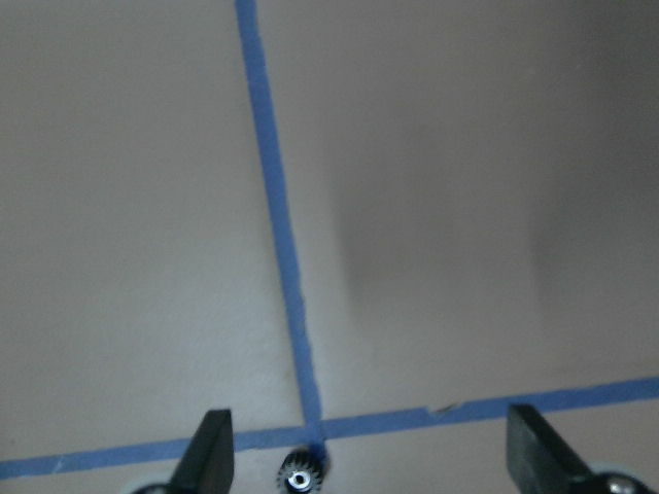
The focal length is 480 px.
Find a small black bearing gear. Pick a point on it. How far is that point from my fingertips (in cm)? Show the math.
Where the fingertips would meet: pixel (366, 419), depth ≈ 16.0 cm
Small black bearing gear: pixel (301, 472), depth ≈ 23.2 cm
Forward = object depth - fingertip depth = 23.2 - 16.0 = 7.2 cm
Right of the fingertips ≈ -2.7 cm
Down from the fingertips ≈ 5.2 cm
Total distance = √(forward² + right² + down²) = √(7.2² + (-2.7)² + 5.2²) = 9.3 cm
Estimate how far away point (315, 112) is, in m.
0.217
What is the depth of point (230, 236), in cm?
22.8
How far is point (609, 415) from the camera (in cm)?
21.5
